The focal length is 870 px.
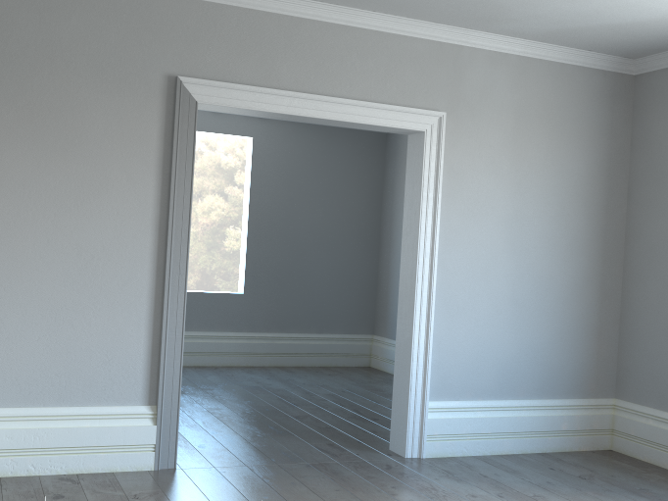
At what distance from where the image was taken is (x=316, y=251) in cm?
957

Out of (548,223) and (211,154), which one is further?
(211,154)

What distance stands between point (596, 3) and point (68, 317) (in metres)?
3.37

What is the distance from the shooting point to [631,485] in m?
5.10

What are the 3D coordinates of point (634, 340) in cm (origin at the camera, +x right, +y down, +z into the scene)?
(208, 63, 599)

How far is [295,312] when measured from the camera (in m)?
9.49

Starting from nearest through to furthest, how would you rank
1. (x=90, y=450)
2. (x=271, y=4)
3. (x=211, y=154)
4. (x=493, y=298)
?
(x=90, y=450) < (x=271, y=4) < (x=493, y=298) < (x=211, y=154)

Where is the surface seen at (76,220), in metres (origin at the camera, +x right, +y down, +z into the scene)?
(-1.38, -0.16, 4.70)

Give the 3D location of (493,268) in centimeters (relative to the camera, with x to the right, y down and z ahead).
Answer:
(105, 12, 572)

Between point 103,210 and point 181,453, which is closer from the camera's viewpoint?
point 103,210

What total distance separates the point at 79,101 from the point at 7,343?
4.39 feet

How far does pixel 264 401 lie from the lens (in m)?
7.21

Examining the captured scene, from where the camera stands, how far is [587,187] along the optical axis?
19.7 ft

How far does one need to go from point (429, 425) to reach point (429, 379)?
0.29 metres

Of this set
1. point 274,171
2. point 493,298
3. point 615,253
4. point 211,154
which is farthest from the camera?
point 211,154

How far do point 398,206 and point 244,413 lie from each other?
11.8 ft

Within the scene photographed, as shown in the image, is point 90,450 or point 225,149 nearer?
point 90,450

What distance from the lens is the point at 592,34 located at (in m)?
5.46

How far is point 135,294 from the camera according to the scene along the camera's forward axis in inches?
190

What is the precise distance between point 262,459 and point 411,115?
2.31 meters

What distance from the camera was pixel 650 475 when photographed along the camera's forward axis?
5.37 meters

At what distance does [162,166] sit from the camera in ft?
16.0

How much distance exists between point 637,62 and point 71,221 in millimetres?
3945
